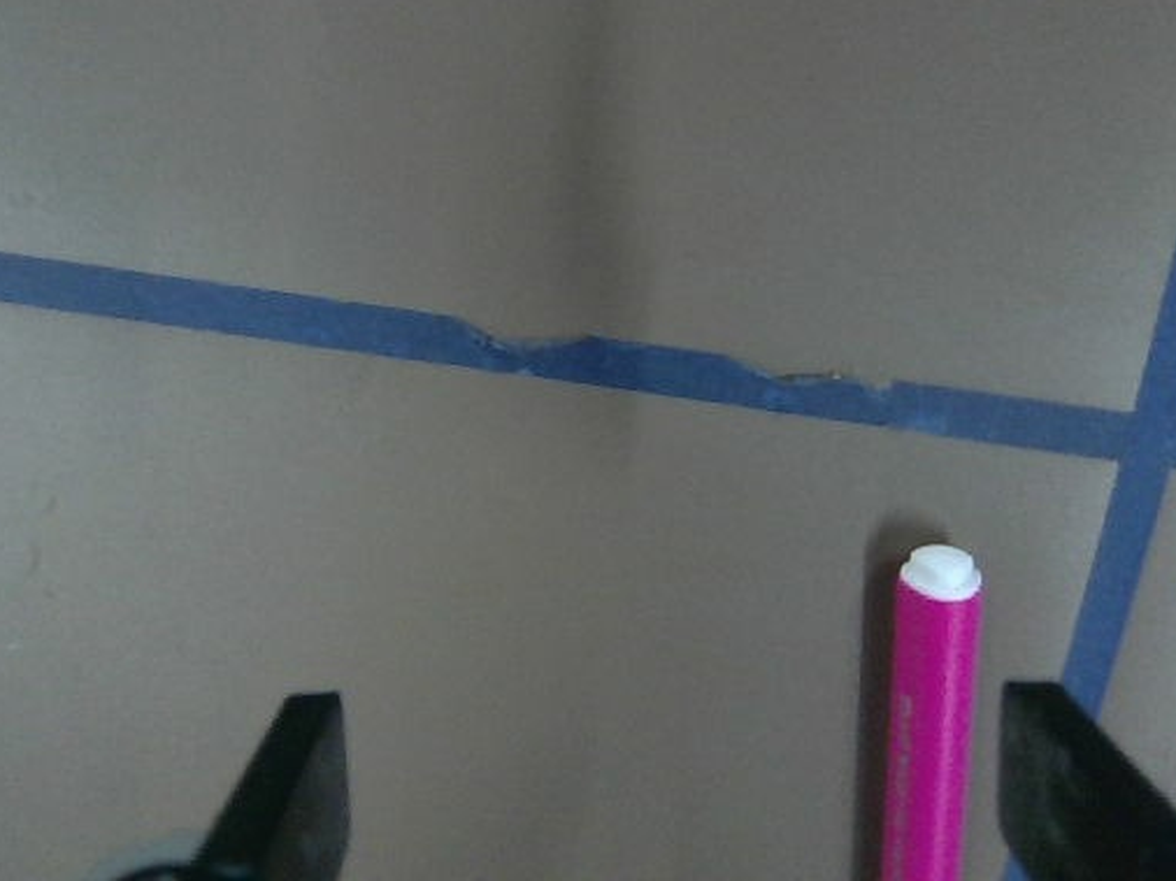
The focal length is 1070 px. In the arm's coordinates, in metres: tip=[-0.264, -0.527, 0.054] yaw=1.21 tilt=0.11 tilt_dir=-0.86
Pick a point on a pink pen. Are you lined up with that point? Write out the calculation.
Pink pen: at (935, 659)
Spot straight below the gripper: (661, 561)
Gap right in the picture ≈ 0.053 m
Gap up in the picture ≈ -0.015 m
Picture right, in the arm's axes = (cos(yaw), sin(yaw)) = (cos(1.21), sin(1.21)) = (0.353, 0.936)
Picture up, in the arm's axes = (-sin(yaw), cos(yaw)) = (-0.936, 0.353)
Move = gap right × picture right + gap up × picture up = 0.053 × (0.353, 0.936) + (-0.015) × (-0.936, 0.353) = (0.033, 0.044) m
New position = tip + move = (-0.264, -0.527) + (0.033, 0.044) = (-0.231, -0.483) m
Distance to move = √(0.033² + 0.044²) = 0.055 m
Lined up (within 0.02 m)? 0.055 ≥ 0.02, so no
